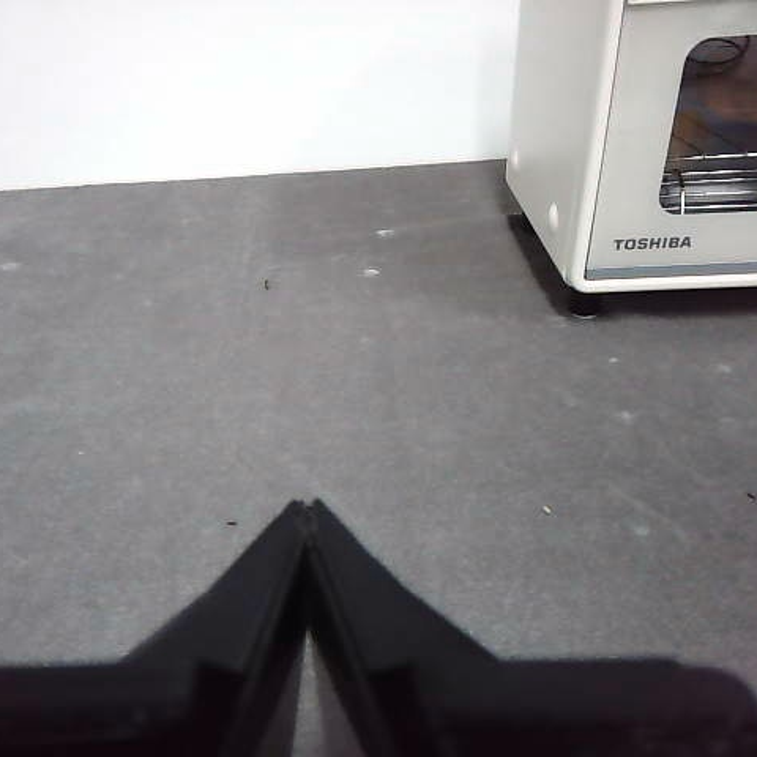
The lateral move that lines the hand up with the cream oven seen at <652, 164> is 177 mm right.
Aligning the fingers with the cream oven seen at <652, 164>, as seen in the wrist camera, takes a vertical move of 45 mm up.
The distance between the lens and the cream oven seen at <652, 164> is 371 mm.
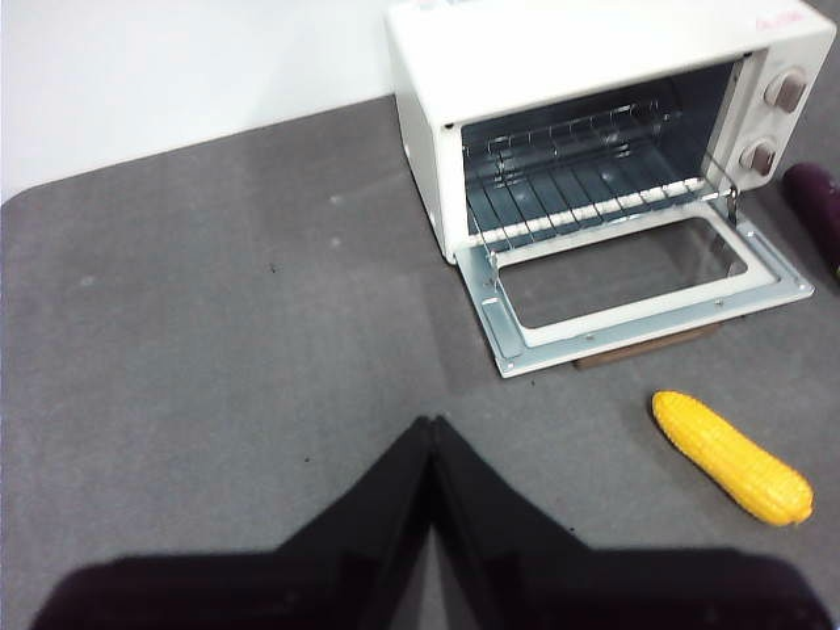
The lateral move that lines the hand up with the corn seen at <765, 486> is 245 mm right.
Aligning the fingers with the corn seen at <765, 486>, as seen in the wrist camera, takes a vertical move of 199 mm down.
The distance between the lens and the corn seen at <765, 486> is 439 mm.
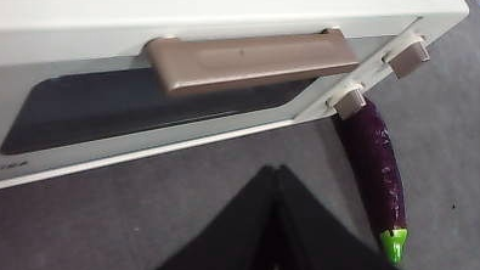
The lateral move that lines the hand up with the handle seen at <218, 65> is 28 mm left.
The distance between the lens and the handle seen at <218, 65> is 265 mm.
